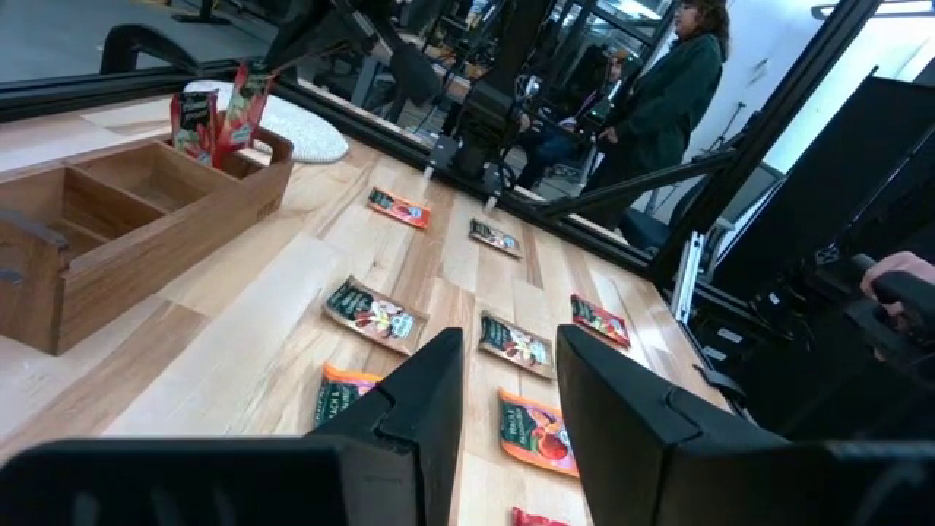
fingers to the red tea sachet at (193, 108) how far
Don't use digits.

thirty-six centimetres

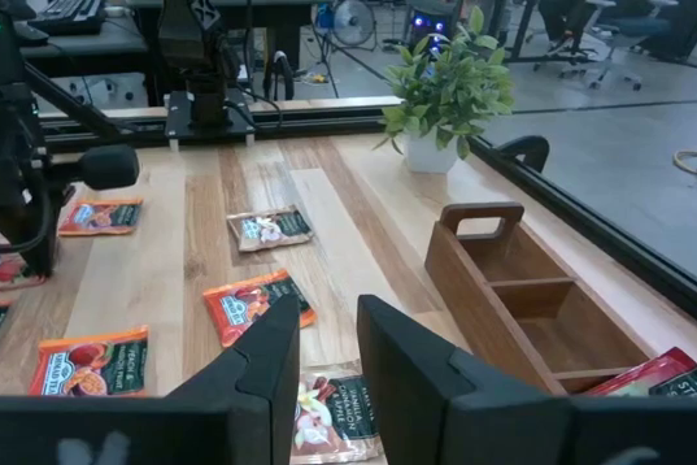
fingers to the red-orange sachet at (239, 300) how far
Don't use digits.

twenty-four centimetres

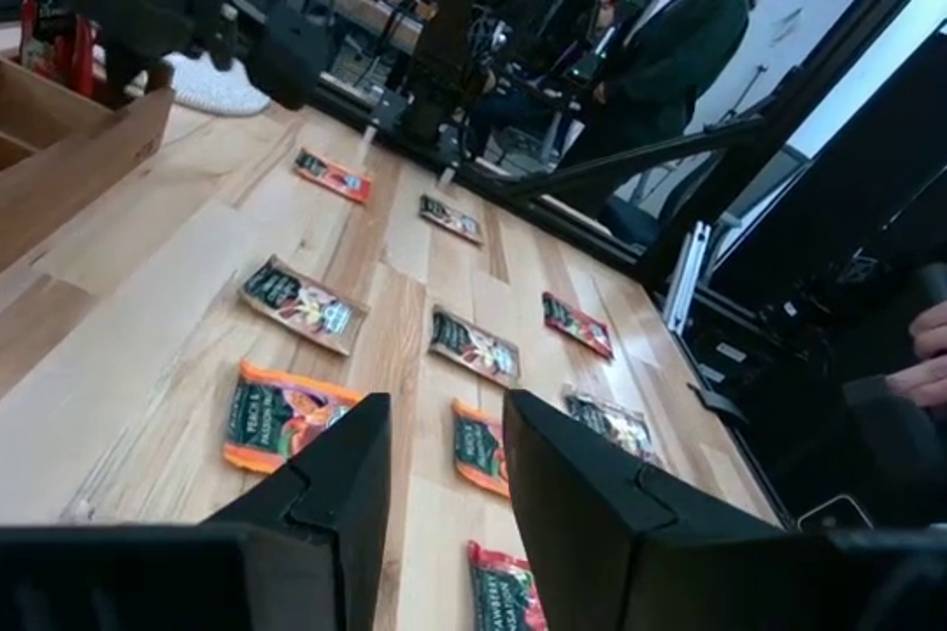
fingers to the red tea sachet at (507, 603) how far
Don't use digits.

nineteen centimetres

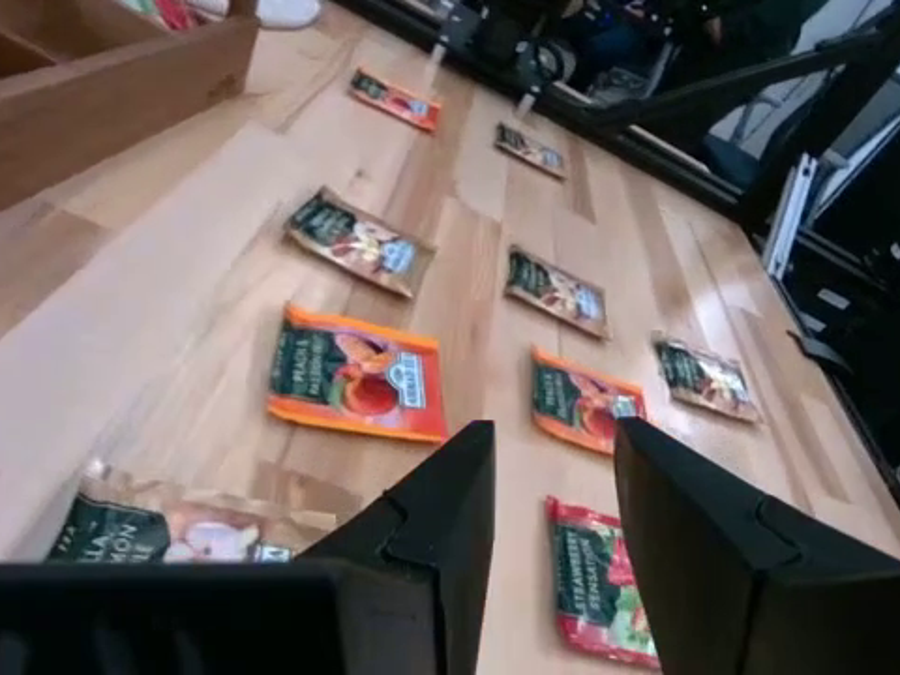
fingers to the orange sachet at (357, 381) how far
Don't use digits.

sixteen centimetres

